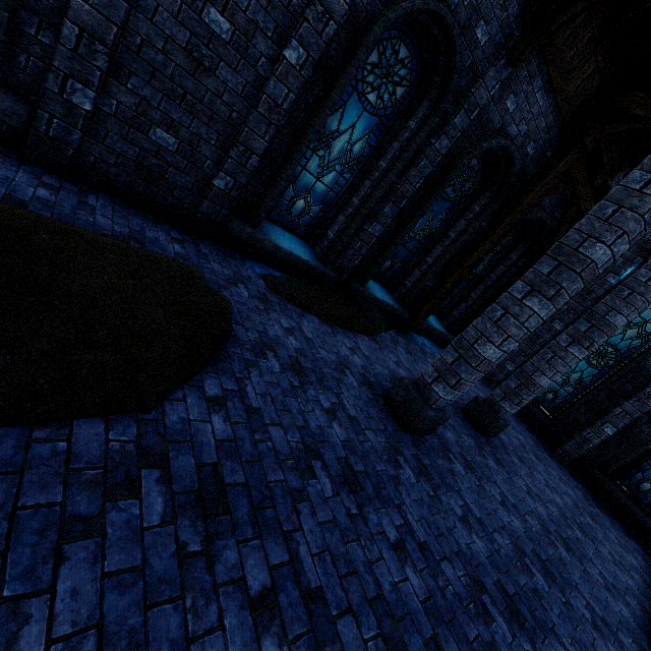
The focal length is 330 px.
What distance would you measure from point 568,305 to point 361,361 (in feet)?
28.3

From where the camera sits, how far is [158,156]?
450 centimetres

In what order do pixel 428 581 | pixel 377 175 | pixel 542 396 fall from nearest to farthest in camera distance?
pixel 428 581 < pixel 377 175 < pixel 542 396

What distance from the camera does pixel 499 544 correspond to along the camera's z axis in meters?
4.06

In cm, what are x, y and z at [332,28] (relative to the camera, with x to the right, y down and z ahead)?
(9, -393, 431)

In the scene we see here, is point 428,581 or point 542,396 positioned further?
point 542,396

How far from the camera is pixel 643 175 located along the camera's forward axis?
11.9ft

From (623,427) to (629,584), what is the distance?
4758 mm

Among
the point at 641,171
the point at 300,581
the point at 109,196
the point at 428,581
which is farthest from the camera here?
the point at 109,196

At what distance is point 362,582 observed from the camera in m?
2.45

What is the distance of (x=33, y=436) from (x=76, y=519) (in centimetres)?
54

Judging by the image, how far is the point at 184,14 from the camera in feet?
12.2

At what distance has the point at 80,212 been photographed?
381cm

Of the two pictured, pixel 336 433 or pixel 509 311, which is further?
pixel 509 311

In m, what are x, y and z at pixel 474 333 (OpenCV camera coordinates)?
(2.04, 0.10, 4.45)

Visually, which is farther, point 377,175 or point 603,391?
point 603,391

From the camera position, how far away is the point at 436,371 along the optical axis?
4.70 m

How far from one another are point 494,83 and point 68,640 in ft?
27.0

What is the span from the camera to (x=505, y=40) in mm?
5422

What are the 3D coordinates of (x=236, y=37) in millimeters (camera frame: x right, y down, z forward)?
(-1101, -3568, 4027)

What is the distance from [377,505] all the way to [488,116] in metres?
7.04

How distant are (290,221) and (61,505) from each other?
18.5 feet

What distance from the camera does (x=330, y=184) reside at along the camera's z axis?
626 centimetres
